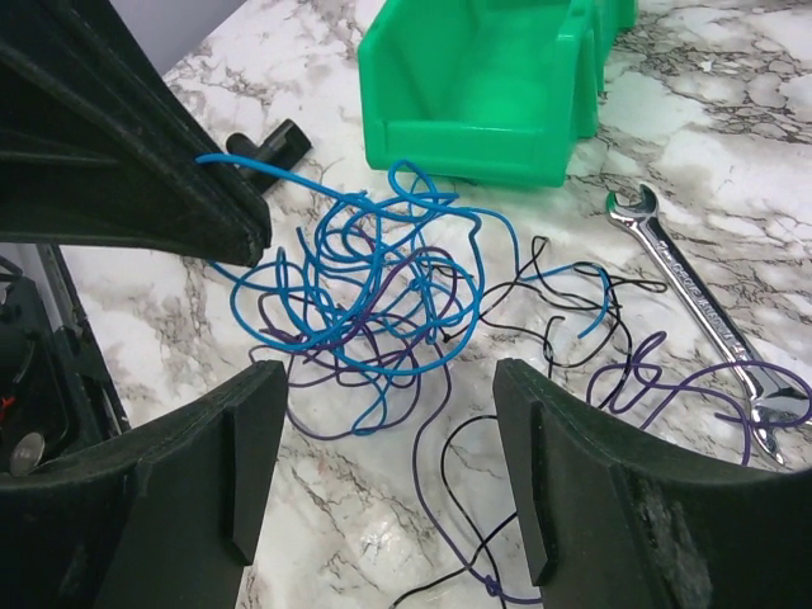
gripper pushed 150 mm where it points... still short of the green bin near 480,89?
Yes
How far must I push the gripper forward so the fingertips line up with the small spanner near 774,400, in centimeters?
1.5 cm
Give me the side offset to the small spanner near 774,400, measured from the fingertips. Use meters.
Right: 0.151 m
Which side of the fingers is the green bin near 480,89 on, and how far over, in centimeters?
Right: 5.6 cm
